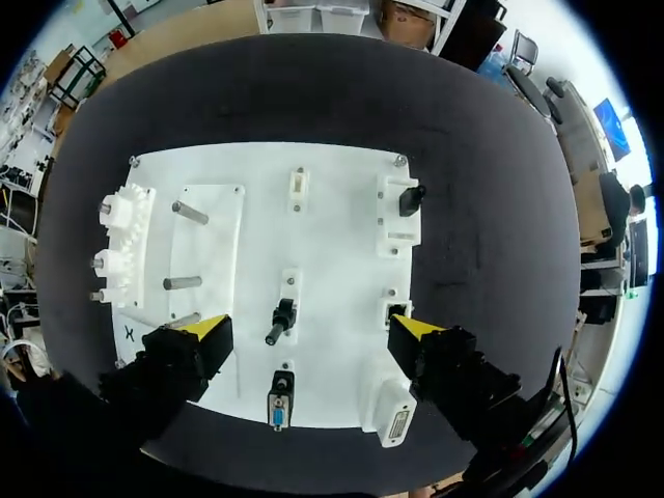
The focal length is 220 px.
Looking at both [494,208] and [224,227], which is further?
[494,208]

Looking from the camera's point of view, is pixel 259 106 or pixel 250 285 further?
pixel 259 106

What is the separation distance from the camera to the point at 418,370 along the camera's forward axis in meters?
0.067

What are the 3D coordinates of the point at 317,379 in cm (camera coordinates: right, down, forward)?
(-0.2, 11.1, 15.4)

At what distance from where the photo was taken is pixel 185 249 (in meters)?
0.157

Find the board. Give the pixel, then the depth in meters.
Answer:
[342, 229], 0.168 meters

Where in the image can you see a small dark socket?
(394,311)

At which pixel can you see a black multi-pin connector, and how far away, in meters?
(279,398), 0.112 meters

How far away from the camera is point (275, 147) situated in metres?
0.175

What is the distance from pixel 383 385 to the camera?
12.6 centimetres

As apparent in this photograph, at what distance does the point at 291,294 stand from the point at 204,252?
76 mm

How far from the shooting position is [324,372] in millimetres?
155

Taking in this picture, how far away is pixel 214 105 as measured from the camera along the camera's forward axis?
0.617 ft

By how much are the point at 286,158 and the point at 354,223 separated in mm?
78

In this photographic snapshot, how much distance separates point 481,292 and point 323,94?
0.854 feet

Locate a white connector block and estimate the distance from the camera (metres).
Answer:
(392, 414), 0.098 metres

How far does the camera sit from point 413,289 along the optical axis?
0.565 ft

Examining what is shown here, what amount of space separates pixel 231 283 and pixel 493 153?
0.320 metres

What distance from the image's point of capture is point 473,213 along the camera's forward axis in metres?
0.182

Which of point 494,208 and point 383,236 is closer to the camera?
point 383,236

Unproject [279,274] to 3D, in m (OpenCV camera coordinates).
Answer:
(-0.030, 0.024, 0.163)

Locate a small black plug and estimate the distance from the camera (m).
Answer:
(281, 315), 0.120 m
